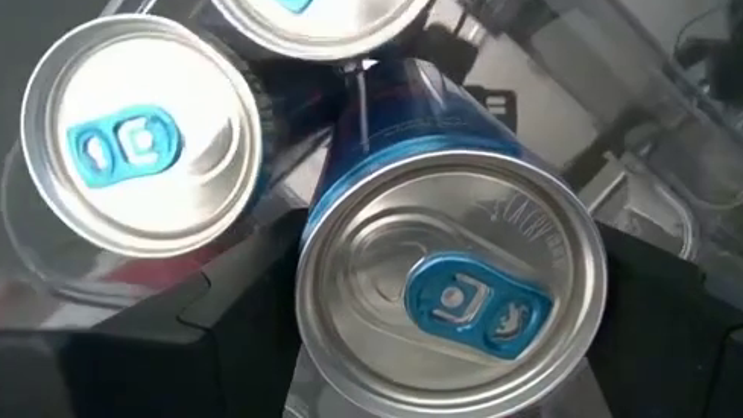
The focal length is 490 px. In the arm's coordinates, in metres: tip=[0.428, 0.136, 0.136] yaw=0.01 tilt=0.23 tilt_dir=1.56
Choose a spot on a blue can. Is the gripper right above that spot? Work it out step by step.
Blue can: pixel (452, 281)
Where the gripper would land: (443, 236)
Gap right in the picture ~ -0.001 m
Gap up in the picture ~ 0.002 m
Picture right, in the arm's axes = (cos(yaw), sin(yaw)) = (cos(0.01), sin(0.01)) = (1.000, 0.010)
Picture up, in the arm's axes = (-sin(yaw), cos(yaw)) = (-0.010, 1.000)
Move = gap right * picture right + gap up * picture up = -0.001 * (1.000, 0.010) + 0.002 * (-0.010, 1.000) = (-0.001, 0.002) m
Target = tip + move = (0.428, 0.136) + (-0.001, 0.002) = (0.427, 0.138) m
Distance to move = sqrt((-0.001)**2 + 0.002**2) = 0.002 m
Lined up (within 0.02 m)? 0.002 < 0.02, so yes
